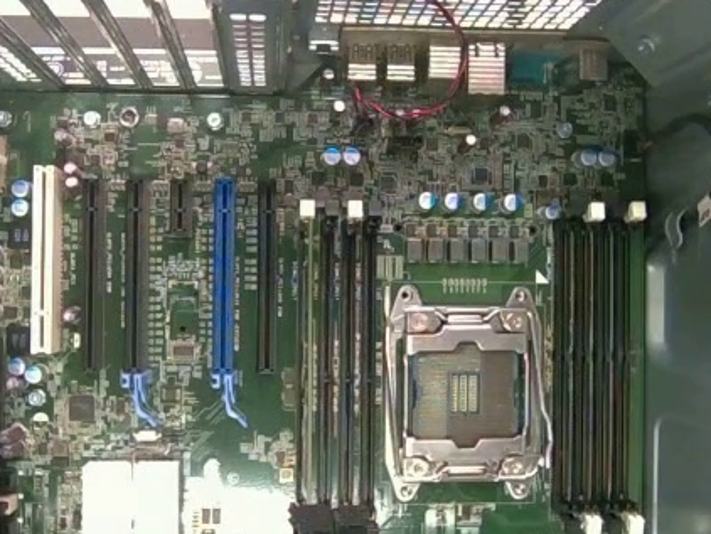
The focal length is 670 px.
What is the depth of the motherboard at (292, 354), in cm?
32.4
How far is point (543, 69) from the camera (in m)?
0.323
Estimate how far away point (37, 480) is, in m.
0.315
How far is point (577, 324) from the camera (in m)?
0.325
